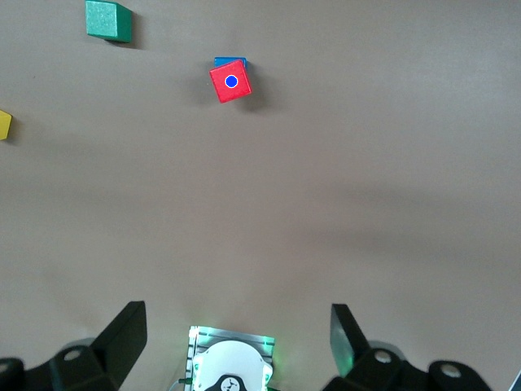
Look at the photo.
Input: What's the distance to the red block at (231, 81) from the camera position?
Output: 45.8 cm.
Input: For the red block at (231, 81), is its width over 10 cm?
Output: No.
